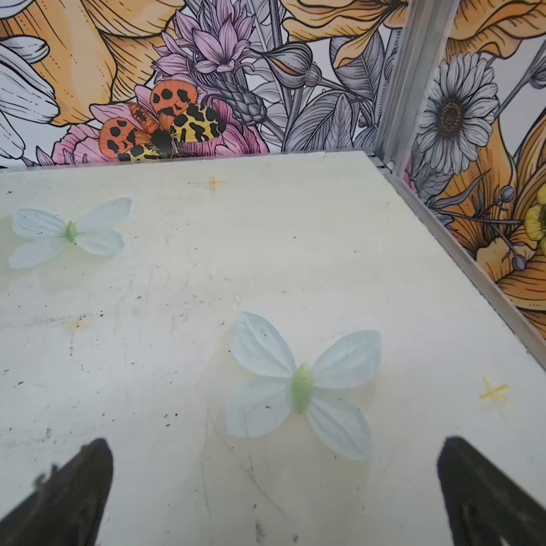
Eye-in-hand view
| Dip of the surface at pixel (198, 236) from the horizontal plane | 0 deg |
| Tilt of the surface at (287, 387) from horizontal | 2 deg |
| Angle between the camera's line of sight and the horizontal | 47 deg |
